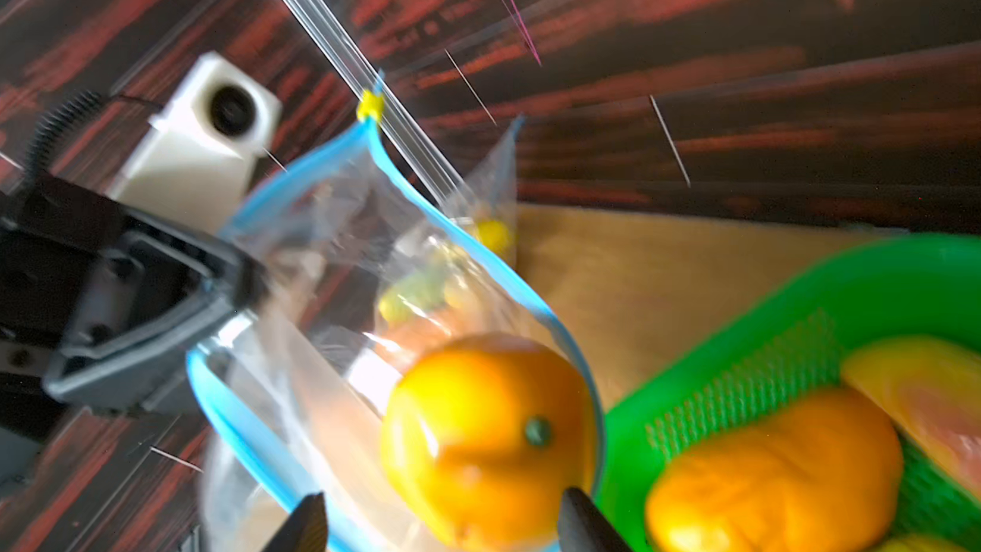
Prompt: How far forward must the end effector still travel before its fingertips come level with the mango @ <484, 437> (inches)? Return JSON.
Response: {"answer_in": 0.8}

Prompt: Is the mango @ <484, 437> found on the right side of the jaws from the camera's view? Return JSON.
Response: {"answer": true}

